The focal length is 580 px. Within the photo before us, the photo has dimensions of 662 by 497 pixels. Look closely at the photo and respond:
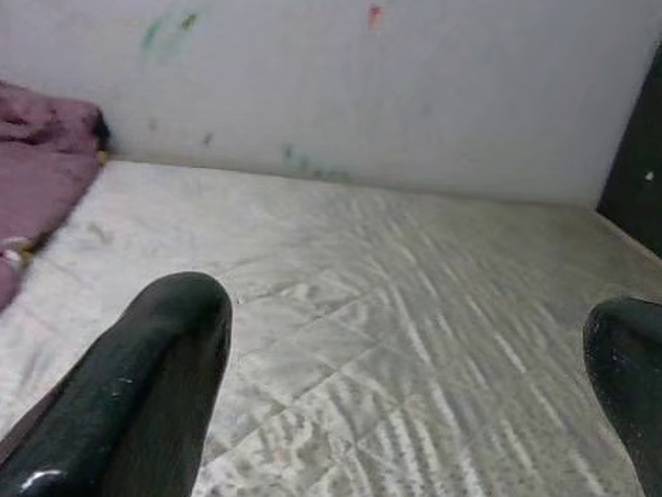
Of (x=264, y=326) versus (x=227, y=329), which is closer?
(x=227, y=329)

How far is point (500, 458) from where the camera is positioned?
2.000ft

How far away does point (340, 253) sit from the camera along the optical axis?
1.01 metres

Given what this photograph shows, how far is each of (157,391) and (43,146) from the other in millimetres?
1195

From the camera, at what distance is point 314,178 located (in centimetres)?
133.5

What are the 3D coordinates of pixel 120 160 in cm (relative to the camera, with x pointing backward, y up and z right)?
(-124.3, 18.1, -43.3)

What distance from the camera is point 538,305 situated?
0.94 m

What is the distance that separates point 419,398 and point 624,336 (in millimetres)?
623

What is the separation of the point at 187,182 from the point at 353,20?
1.556 feet

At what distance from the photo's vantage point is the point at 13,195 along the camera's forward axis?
0.95m

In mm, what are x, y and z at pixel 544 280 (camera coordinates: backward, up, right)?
(-1034, -58, 392)

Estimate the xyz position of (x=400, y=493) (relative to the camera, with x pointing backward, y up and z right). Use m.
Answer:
(-0.548, -0.239, 0.067)

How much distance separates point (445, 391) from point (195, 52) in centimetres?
86.1

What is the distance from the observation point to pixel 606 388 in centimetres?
9.1

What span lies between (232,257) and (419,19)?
2.185 ft

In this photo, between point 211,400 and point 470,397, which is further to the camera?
point 470,397

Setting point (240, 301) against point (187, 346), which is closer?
point (187, 346)

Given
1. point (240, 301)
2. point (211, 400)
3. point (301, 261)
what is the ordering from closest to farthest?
point (211, 400) < point (240, 301) < point (301, 261)

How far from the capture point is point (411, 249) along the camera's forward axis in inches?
41.91

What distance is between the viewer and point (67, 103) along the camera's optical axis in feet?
3.76

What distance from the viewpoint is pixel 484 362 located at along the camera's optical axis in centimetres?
77.5

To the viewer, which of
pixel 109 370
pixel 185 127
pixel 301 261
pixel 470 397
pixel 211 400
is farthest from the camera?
pixel 185 127
